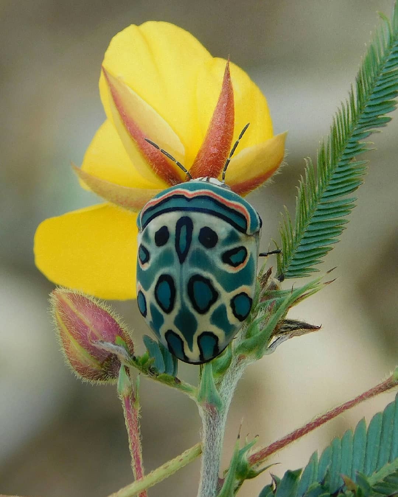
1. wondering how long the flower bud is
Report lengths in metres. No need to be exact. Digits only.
0.01
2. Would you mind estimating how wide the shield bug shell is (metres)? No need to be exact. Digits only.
0.01
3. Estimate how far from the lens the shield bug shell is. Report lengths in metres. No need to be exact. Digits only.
0.06
